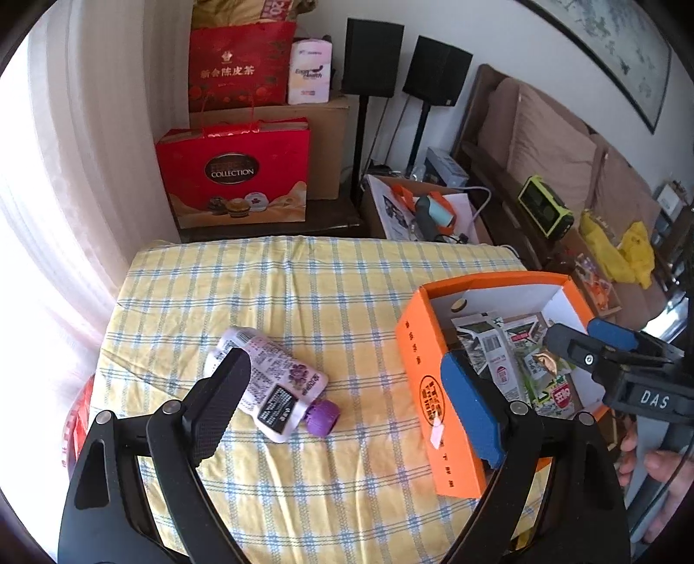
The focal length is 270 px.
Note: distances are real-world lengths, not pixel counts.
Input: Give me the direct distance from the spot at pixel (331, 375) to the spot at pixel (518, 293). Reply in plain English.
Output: From the spot at pixel (331, 375) to the spot at pixel (518, 293) it is 0.232 m.
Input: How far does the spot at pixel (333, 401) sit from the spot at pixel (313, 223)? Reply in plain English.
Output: Straight-line distance, the spot at pixel (313, 223) to the spot at pixel (333, 401): 0.491 m.
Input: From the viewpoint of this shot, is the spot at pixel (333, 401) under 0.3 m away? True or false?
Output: True
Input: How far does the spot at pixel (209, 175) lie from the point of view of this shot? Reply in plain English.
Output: In camera coordinates, the spot at pixel (209, 175) has a depth of 0.477 m.
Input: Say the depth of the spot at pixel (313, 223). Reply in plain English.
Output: The spot at pixel (313, 223) has a depth from the camera of 0.638 m.
